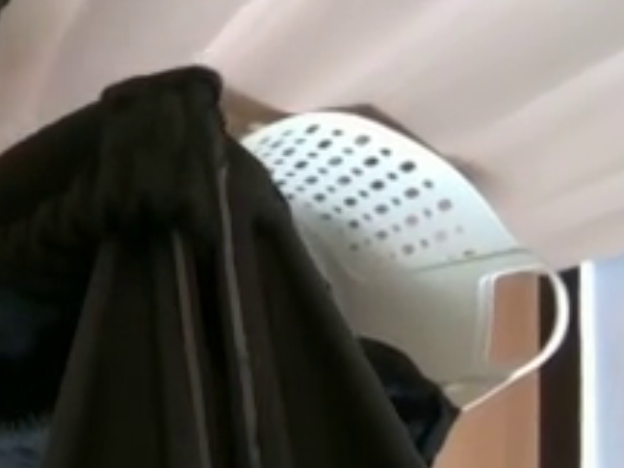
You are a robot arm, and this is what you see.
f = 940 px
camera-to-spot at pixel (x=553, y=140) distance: 117 cm
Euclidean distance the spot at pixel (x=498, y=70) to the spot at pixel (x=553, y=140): 18 cm
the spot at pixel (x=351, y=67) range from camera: 103 cm
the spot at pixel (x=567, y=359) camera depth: 158 cm
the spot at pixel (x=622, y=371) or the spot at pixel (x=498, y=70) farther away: The spot at pixel (x=622, y=371)
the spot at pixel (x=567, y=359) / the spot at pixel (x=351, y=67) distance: 75 cm
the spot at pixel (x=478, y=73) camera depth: 104 cm
